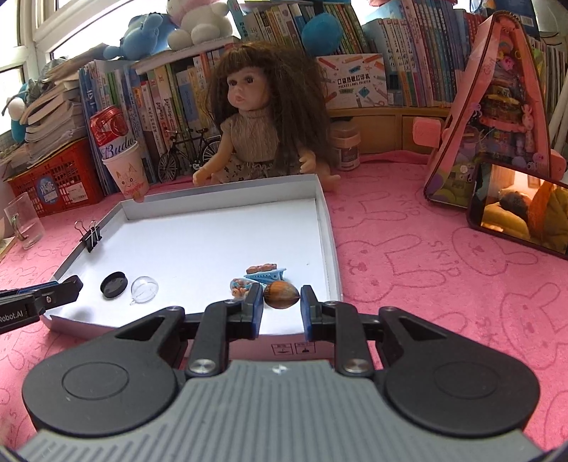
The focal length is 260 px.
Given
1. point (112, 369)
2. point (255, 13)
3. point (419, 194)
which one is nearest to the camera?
point (112, 369)

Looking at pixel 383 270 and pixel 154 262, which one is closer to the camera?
pixel 383 270

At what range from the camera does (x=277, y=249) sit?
0.27 meters

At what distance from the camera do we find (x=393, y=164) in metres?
0.42

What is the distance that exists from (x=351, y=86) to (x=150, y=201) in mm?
378

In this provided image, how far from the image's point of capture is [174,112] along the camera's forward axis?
460mm

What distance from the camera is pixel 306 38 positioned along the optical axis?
1.214 feet

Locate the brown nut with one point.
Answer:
(281, 295)

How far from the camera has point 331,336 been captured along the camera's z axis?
0.297ft

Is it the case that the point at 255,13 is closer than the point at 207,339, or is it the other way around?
the point at 207,339

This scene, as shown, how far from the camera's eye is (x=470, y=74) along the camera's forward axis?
213 mm

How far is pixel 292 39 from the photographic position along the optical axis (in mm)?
407

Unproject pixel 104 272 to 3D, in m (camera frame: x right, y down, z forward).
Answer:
(-0.216, 0.056, 0.269)

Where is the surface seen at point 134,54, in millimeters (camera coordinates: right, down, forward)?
(-310, -362, 406)

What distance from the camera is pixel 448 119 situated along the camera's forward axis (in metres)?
0.29

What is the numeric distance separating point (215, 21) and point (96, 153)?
37.5cm

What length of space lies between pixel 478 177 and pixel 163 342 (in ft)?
1.03

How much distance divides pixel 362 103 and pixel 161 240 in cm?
38.8
